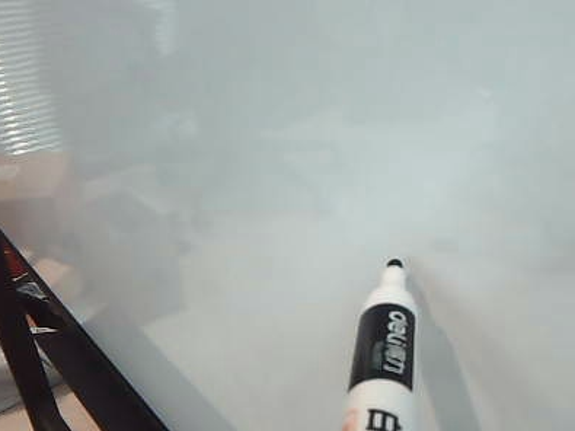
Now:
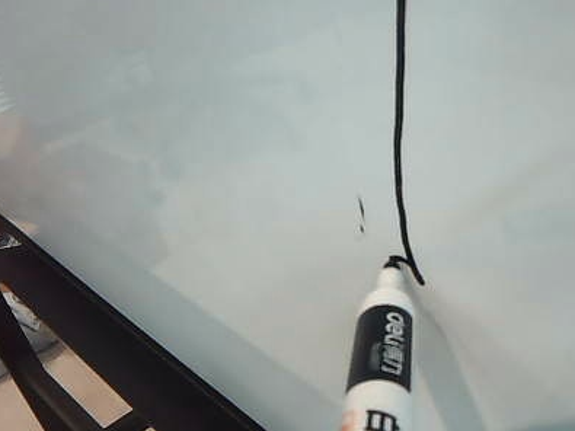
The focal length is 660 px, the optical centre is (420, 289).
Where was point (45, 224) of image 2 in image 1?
[99, 321]
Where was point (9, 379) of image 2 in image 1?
[20, 410]
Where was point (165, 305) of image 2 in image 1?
[194, 418]
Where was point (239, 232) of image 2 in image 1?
[268, 397]
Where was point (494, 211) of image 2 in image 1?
out of view
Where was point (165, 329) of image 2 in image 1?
out of view
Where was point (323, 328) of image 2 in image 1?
out of view
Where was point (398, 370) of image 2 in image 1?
on the gripper
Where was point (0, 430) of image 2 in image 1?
out of view
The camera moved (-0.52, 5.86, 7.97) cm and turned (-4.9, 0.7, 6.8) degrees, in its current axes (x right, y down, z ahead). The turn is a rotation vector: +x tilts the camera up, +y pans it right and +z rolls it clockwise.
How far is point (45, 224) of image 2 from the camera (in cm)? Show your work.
In image 1: (99, 321)
Lens distortion: small
With the camera's turn undone = (99, 321) rotated by (4.9, -0.7, -6.8) degrees = (93, 303)
Parallax in y = 303 - 224 = 79 px
Pixels from centre = 303 - 289 = 14 px
Depth = (focal length * move down - pixels from centre * move ahead) / parallax = (660 * 5.86 - 14 * 7.97) / 79 = (3867.6 - 111.58) / 79 = 3756.02 / 79 = 47.5 cm
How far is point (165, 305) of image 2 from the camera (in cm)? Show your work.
In image 1: (194, 418)
Lens distortion: small
With the camera's turn undone = (194, 418) rotated by (4.9, -0.7, -6.8) degrees = (202, 387)
Parallax in y = 387 - 305 = 82 px
Pixels from centre = 387 - 289 = 98 px
Depth = (focal length * move down - pixels from centre * move ahead) / parallax = (660 * 5.86 - 98 * 7.97) / 82 = (3867.6 - 781.06) / 82 = 3086.54 / 82 = 37.6 cm
